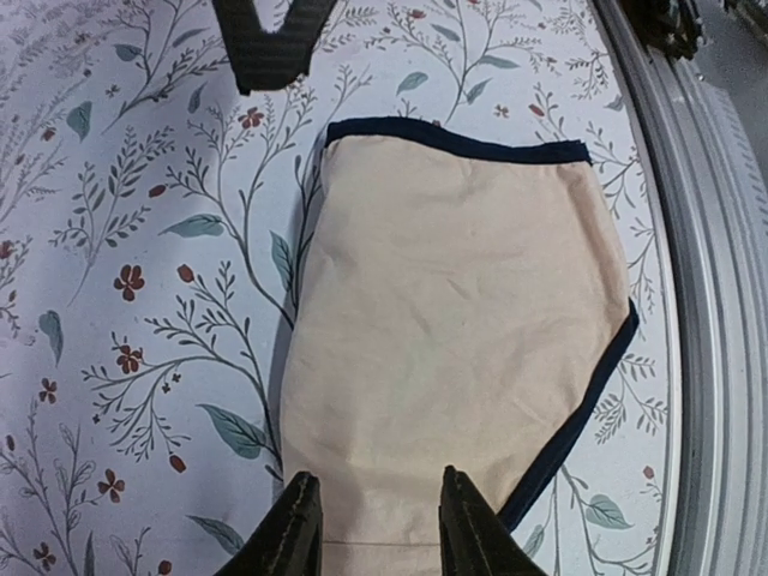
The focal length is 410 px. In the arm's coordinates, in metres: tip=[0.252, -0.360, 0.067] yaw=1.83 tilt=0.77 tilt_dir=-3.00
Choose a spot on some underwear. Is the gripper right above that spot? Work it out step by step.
Underwear: at (468, 321)
Spot straight below the gripper: (367, 465)
Error right in the picture ≈ 0.042 m
Error up in the picture ≈ 0.056 m
Picture right, in the arm's axes = (cos(yaw), sin(yaw)) = (cos(1.83), sin(1.83)) = (-0.256, 0.967)
Picture up, in the arm's axes = (-sin(yaw), cos(yaw)) = (-0.967, -0.256)
Move = error right * picture right + error up * picture up = 0.042 * (-0.256, 0.967) + 0.056 * (-0.967, -0.256) = (-0.065, 0.026) m
New position = tip + move = (0.252, -0.360) + (-0.065, 0.026) = (0.187, -0.334) m
Length of the move = sqrt((-0.065)^2 + 0.026^2) = 0.070 m
Lined up (within 0.02 m)? 0.070 >= 0.02, so no
